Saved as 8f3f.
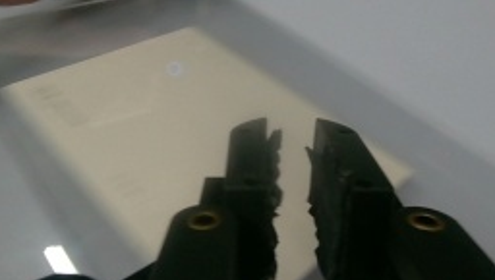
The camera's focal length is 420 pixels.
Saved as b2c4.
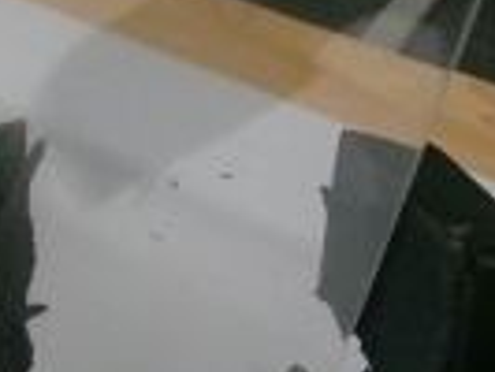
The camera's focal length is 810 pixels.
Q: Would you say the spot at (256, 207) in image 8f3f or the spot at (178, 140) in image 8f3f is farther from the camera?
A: the spot at (178, 140) in image 8f3f
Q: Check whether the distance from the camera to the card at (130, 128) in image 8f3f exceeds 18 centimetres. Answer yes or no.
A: yes
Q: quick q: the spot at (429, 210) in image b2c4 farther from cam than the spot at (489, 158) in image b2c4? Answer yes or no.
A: no
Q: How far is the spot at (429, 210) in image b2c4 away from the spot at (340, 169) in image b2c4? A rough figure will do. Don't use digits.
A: one centimetre
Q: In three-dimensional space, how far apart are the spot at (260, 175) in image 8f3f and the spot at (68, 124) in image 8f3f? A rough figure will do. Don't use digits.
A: twenty-five centimetres
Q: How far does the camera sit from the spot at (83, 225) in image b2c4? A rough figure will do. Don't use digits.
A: nine centimetres
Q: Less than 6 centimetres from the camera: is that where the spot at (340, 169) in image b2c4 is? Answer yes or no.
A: no
